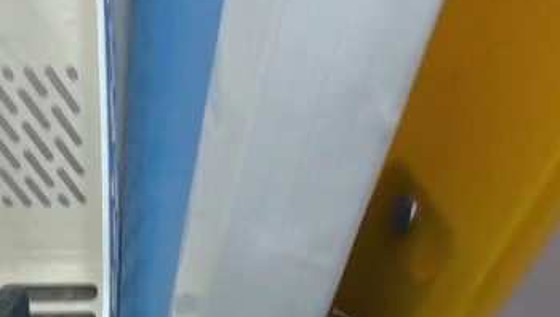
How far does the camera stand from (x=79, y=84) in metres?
0.34

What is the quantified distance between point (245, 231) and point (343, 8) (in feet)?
0.11

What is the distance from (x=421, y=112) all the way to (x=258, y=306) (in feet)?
0.14

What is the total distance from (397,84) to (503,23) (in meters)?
0.03

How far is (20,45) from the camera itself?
32.9 centimetres

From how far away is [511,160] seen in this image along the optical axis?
0.11 m

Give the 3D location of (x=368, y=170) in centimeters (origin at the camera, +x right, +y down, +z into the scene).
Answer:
(1.1, 0.2, 9.5)

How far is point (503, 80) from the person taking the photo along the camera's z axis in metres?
0.11

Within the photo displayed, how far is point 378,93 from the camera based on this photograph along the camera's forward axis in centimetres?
8.9

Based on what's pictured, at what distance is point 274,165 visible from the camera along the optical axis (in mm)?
94

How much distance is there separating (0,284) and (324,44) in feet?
1.14

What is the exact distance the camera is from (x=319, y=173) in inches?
3.72

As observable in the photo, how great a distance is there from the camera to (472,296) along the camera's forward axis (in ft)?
0.37

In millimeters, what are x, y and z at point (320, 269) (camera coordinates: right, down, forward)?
(6, 16, 102)

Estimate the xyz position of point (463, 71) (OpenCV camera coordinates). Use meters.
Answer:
(0.028, -0.013, 0.115)

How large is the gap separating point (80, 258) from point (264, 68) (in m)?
0.34

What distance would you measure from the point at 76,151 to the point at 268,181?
0.29 m

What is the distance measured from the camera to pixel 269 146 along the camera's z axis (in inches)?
3.63
